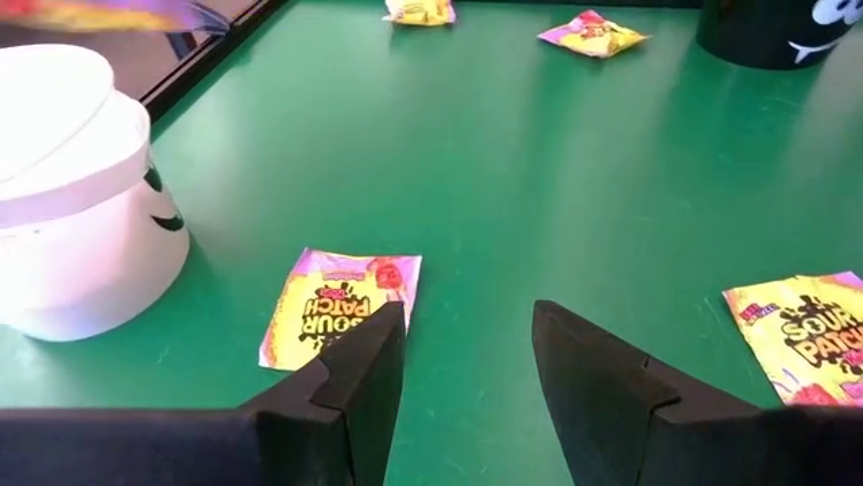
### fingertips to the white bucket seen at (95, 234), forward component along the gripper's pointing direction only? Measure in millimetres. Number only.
111

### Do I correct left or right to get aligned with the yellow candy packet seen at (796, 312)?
right

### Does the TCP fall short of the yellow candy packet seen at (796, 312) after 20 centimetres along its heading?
No.

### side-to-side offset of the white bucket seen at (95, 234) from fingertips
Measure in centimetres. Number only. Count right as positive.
-18.3

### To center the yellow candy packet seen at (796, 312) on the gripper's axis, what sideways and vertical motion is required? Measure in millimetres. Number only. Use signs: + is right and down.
(177, 53)

